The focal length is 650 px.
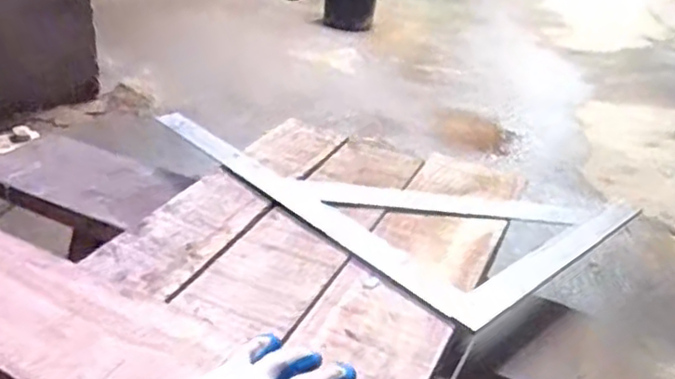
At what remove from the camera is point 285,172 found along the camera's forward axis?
0.881 meters

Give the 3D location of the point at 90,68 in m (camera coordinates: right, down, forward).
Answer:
(-0.778, -0.383, 2.035)

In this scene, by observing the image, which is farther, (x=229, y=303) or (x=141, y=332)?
(x=229, y=303)

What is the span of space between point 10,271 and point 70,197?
253 mm

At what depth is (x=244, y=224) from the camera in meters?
0.771

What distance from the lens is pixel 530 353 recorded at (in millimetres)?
669

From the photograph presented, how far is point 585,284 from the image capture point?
4.450 ft

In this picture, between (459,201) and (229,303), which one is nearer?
(229,303)

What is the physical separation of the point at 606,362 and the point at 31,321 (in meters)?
0.556

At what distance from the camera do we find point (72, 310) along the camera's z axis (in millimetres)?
578

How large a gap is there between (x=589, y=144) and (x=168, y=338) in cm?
204.3

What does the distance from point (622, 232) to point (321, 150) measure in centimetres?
114.1

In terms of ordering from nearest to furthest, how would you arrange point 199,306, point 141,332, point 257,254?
point 141,332 < point 199,306 < point 257,254

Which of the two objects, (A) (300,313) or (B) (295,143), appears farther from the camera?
(B) (295,143)

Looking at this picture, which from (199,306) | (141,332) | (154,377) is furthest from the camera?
(199,306)

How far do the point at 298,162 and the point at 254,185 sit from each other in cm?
9.5

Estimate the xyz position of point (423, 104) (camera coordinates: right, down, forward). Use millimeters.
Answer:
(310, -307, 2327)

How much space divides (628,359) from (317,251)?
13.66 inches

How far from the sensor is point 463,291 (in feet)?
2.272

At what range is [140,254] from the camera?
70.6 centimetres

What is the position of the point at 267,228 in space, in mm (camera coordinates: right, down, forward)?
(-83, 47, 765)

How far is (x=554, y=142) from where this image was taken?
2.334 metres

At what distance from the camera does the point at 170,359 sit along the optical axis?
528mm
